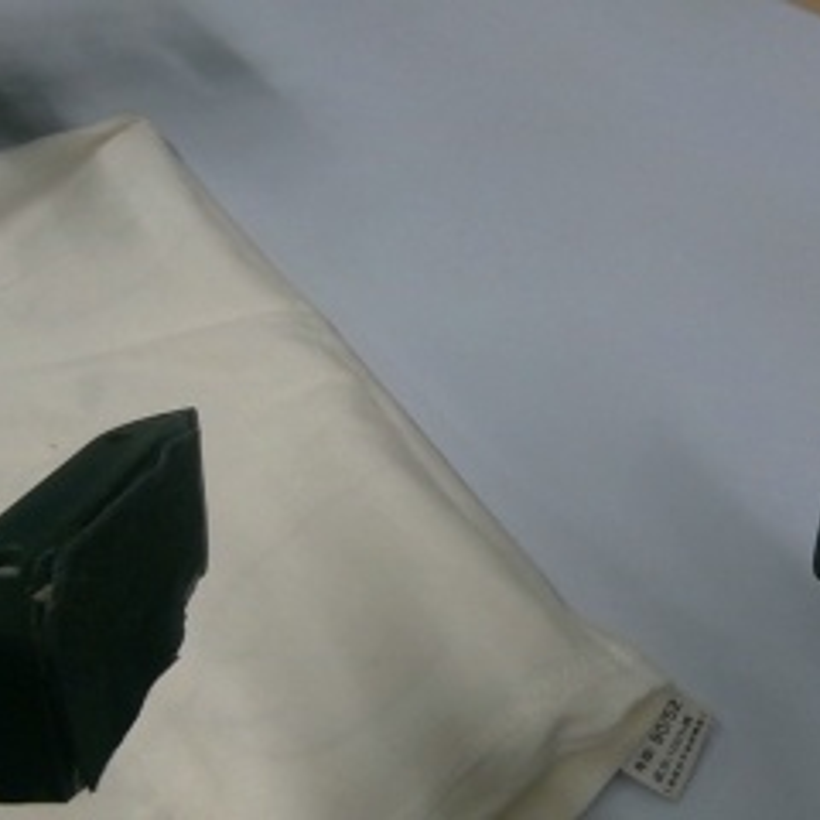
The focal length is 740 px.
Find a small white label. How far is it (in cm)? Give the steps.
Location: (671, 749)
Edge pixels: (651, 732), (697, 761)
Size in the image = √((697 - 651)² + (761 - 732)²) = 54 px
True size ≈ 1.0 cm
Distance = focal length · true size / size in the image = 740 · 1.0 / 54 = 13.7 cm
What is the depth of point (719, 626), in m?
0.164
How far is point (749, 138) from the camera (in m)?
0.272
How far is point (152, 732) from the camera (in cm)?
15.6
